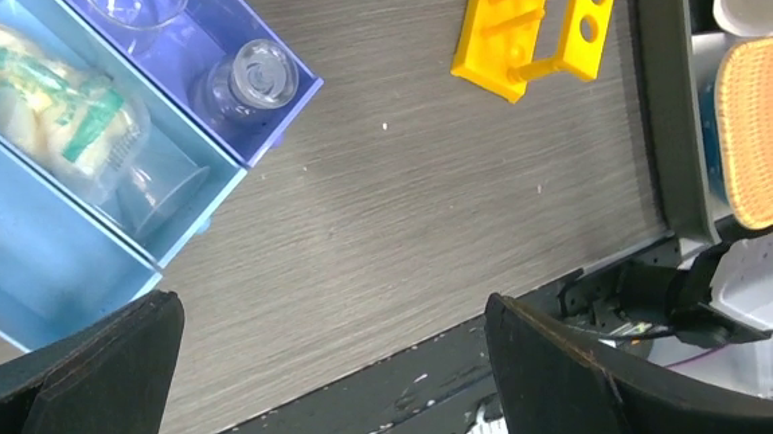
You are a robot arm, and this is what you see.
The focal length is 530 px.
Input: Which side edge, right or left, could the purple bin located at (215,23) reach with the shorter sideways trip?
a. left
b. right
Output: a. left
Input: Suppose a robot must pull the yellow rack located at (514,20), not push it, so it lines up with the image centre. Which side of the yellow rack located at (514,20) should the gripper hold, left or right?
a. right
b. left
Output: b. left
